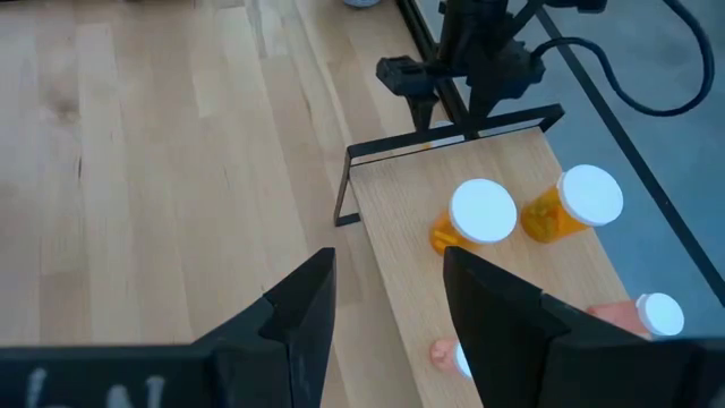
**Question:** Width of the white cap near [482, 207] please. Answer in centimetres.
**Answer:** 4.5 cm.

